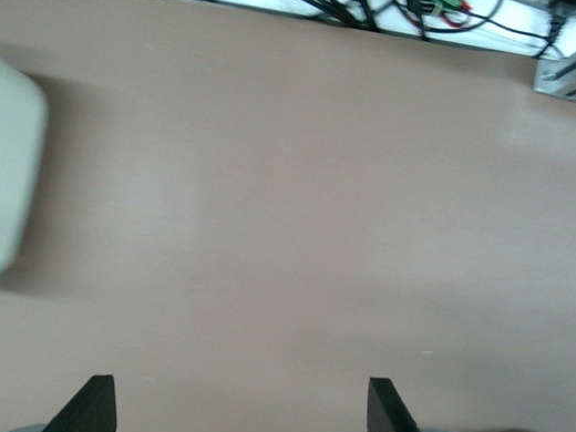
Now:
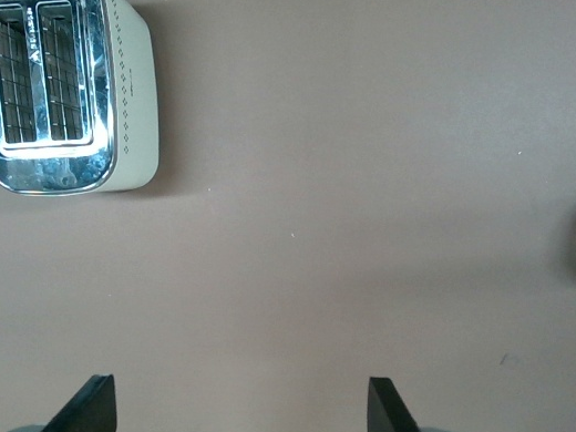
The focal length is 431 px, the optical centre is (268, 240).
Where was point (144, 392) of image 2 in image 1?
out of view
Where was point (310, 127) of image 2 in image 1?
[202, 260]
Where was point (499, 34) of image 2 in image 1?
[432, 212]
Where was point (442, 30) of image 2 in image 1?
[372, 191]
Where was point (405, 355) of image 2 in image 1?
out of view
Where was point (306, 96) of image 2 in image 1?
[205, 224]
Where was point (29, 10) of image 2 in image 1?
out of view
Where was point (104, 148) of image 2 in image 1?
out of view
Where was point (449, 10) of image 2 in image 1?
[383, 172]
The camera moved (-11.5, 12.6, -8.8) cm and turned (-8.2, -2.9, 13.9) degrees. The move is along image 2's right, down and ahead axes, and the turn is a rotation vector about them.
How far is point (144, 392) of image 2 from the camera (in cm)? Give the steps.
Same point in image 1: out of view, so can't triangulate
Depth by eye ≈ 68.1 cm
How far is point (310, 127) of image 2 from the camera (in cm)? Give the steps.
Same point in image 1: (202, 260)
Lens distortion: small
With the camera's turn undone = (202, 260) rotated by (8.2, 2.9, -13.9) degrees = (223, 211)
Shift in x = 223 − 310 = -87 px
Pixels from centre = 223 − 268 = -45 px
Depth = (focal length × move right − pixels from centre × move ahead) ÷ shift = (431 × (-11.5) − (-45) × (-8.8)) ÷ (-87) = (-4956.5 − 396) ÷ (-87) = -5352.5 ÷ (-87) = 61.5 cm
